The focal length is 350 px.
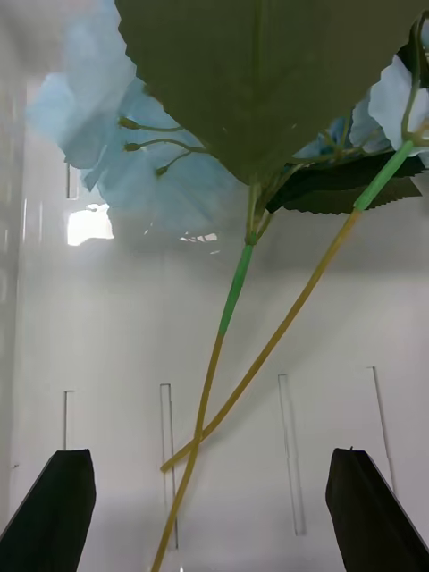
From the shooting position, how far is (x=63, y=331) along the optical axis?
0.589ft

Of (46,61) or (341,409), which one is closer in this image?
(341,409)

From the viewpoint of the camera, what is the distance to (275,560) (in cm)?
15.9

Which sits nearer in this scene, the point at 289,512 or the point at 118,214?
the point at 289,512

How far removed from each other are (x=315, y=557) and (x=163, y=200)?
19.5 cm

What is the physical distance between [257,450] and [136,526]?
6.6 centimetres

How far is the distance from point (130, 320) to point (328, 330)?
4.11 inches

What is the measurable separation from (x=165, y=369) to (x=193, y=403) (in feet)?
0.071

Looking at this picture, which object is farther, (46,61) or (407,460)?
(46,61)

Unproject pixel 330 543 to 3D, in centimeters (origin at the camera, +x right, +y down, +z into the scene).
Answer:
(5.5, 12.1, 16.2)

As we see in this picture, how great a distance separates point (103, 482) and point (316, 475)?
10.2 centimetres

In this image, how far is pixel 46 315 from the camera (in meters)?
0.181

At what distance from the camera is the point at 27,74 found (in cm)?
21.2

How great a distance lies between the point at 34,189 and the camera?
19.9cm

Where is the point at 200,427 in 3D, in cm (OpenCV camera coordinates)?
(-0.6, 6.9, 17.1)

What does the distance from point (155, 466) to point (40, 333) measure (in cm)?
8.7

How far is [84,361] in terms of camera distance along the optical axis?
0.578ft

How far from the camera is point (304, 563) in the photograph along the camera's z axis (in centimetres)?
16.0

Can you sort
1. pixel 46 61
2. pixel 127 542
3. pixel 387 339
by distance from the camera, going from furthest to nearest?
pixel 46 61
pixel 387 339
pixel 127 542

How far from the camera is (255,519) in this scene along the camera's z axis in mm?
163

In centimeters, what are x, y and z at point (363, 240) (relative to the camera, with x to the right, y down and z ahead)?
(8.6, -2.6, 19.9)

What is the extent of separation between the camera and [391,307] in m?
0.190

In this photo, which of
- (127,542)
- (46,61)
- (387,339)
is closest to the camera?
(127,542)
